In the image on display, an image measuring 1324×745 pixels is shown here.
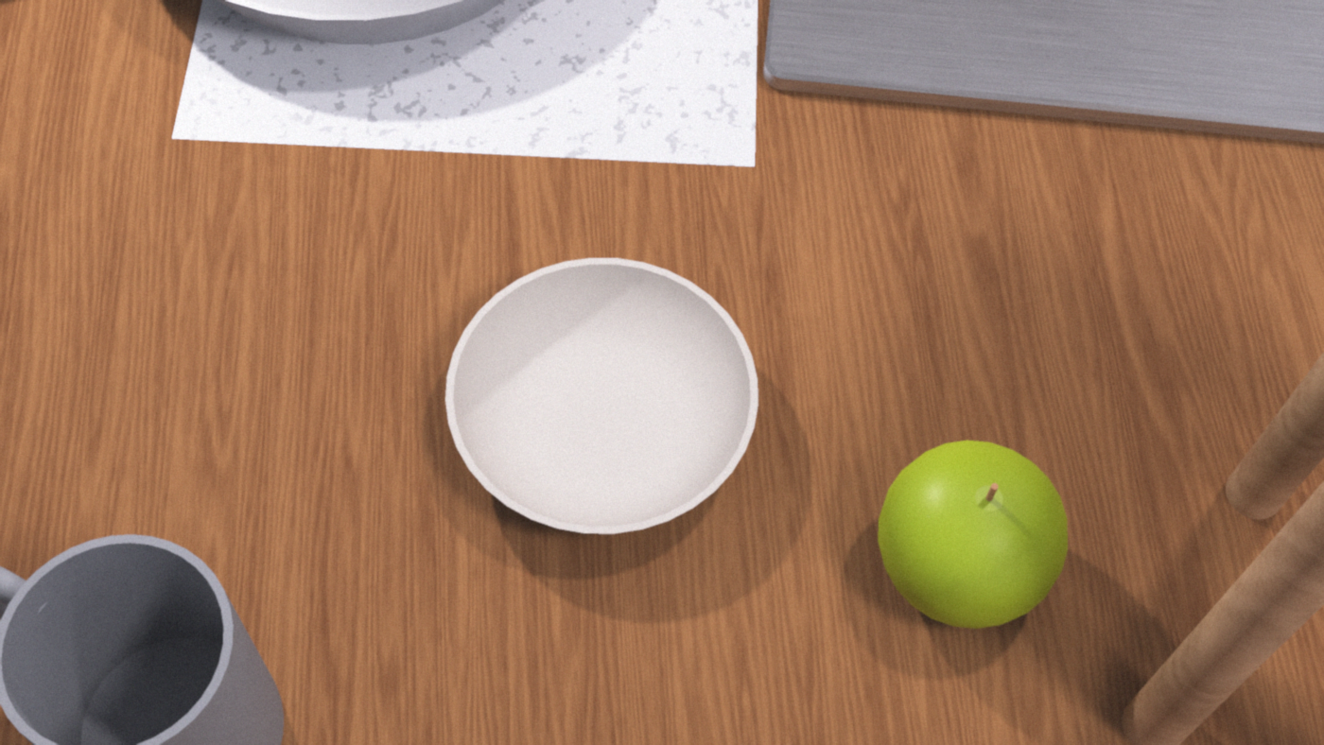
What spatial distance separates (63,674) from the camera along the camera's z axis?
0.59 m

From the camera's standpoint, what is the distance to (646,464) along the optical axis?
0.67m

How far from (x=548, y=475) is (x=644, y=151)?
0.543 feet

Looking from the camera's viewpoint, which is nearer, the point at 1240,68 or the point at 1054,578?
the point at 1054,578

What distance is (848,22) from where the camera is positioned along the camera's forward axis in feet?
2.54

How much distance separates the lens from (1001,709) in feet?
2.08

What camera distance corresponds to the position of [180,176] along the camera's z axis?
0.74 meters

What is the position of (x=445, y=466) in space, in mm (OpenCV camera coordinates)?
(-86, 38, 676)

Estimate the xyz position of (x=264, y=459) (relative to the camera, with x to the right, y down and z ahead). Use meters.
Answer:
(-0.159, 0.035, 0.676)

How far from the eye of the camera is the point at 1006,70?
765 mm

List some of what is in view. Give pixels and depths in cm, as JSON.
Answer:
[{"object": "bowl", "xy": [601, 395], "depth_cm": 68.9}]

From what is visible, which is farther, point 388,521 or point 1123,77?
point 1123,77

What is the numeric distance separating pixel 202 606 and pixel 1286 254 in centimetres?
47.4

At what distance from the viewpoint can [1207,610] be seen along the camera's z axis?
0.66m

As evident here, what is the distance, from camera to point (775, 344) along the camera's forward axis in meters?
0.71

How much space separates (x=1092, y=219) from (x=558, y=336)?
24.1 centimetres

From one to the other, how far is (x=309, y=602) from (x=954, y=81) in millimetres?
363

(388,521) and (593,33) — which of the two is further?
(593,33)
